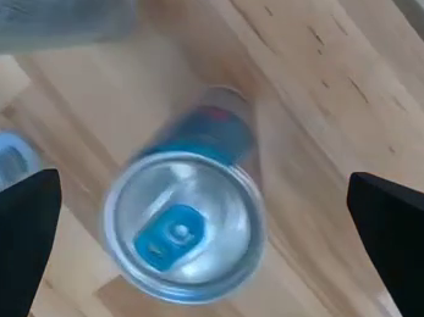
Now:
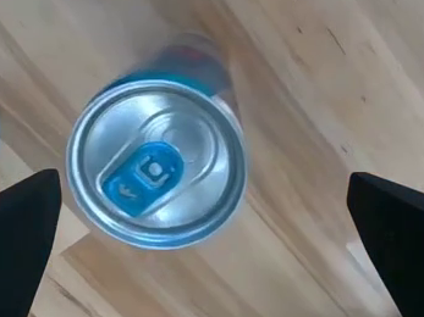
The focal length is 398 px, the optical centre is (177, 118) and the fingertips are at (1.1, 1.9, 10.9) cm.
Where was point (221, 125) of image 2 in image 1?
[240, 192]
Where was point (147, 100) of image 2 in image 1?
[174, 168]
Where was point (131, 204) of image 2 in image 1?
[159, 260]
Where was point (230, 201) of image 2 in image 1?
[251, 260]
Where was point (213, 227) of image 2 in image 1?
[235, 283]
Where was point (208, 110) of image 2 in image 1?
[228, 178]
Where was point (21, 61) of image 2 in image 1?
[63, 110]
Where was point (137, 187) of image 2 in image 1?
[165, 245]
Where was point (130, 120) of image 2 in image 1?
[159, 185]
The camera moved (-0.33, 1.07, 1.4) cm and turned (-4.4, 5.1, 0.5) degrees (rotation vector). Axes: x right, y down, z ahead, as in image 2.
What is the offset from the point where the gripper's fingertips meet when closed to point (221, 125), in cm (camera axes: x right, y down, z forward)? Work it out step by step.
Same point in image 1: (240, 192)
Lens distortion: small
Corrected for the turn = (240, 192) rotated by (4.4, -5.1, -0.5) degrees = (204, 160)
Disparity in y = 160 − 125 = 35 px
Pixels from centre = 160 − 118 = 42 px
Depth = (focal length × move down − pixels from centre × move ahead) ÷ disparity = (398 × 1.07 − 42 × 1.4) ÷ 35 = (425.86 − 58.8) ÷ 35 = 367.06 ÷ 35 = 10.5 cm
Right of the camera = (x − centre x) × depth ÷ focal length = (221 − 177) × 10.5 ÷ 398 = 1.2 cm
Down from the camera = (y − centre y) × depth ÷ focal length = (125 − 118) × 10.5 ÷ 398 = 0.2 cm
Offset = (right, down, depth) − fingertips = (1.2, 0.2, 10.5) − (1.1, 1.9, 10.9) = (0.1, -1.7, -0.4) cm
Between the fingers? maybe
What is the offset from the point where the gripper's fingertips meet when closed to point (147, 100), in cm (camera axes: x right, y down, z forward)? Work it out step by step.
Same point in image 1: (174, 168)
Lens distortion: small
Corrected for the turn = (174, 168) rotated by (4.4, -5.1, -0.5) degrees = (139, 138)
Disparity in y = 138 − 100 = 38 px
Pixels from centre = 138 − 118 = 20 px
Depth = (focal length × move down − pixels from centre × move ahead) ÷ disparity = (398 × 1.07 − 20 × 1.4) ÷ 38 = (425.86 − 28) ÷ 38 = 397.86 ÷ 38 = 10.5 cm
Right of the camera = (x − centre x) × depth ÷ focal length = (147 − 177) × 10.5 ÷ 398 = -0.8 cm
Down from the camera = (y − centre y) × depth ÷ focal length = (100 − 118) × 10.5 ÷ 398 = -0.5 cm
Offset = (right, down, depth) − fingertips = (-0.8, -0.5, 10.5) − (1.1, 1.9, 10.9) = (-1.9, -2.4, -0.4) cm
Between the fingers? no
